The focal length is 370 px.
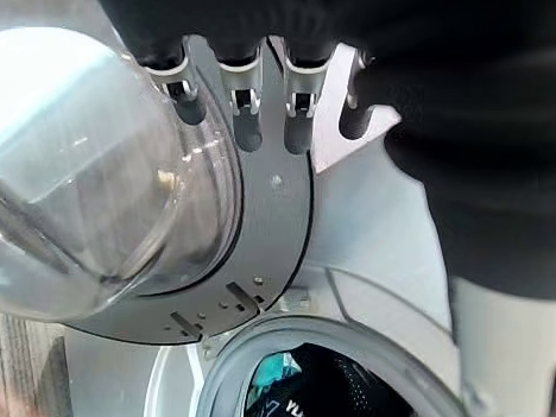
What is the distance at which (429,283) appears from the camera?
0.311m

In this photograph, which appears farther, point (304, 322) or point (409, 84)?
point (304, 322)

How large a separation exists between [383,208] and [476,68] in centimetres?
29.0

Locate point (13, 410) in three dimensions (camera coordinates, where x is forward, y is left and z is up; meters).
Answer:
(0.536, 0.375, -0.287)

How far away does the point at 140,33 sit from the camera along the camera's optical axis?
87mm

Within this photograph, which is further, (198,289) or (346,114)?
(198,289)

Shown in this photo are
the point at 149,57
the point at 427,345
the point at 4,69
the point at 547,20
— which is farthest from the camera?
the point at 427,345

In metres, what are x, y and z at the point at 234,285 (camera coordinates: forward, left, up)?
(0.363, 0.043, -0.075)

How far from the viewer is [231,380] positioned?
1.492 ft

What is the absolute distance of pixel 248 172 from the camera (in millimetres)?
290

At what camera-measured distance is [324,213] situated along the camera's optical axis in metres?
0.366

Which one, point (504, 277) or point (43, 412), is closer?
point (504, 277)

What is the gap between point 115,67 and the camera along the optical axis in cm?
25.4

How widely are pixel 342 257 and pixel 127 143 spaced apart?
0.695 feet

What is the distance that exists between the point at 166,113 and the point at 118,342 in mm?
370

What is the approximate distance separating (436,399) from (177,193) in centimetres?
26.6

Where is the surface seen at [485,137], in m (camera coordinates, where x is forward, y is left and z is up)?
(0.060, -0.034, 0.012)

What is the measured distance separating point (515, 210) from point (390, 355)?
296mm

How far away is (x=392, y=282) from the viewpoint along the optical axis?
1.072 ft

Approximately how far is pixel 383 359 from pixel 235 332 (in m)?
0.171

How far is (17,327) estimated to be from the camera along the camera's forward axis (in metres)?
0.579

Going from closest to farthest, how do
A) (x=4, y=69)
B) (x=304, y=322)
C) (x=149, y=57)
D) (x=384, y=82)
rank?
(x=384, y=82) < (x=149, y=57) < (x=4, y=69) < (x=304, y=322)

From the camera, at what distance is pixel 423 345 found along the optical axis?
31.0 centimetres
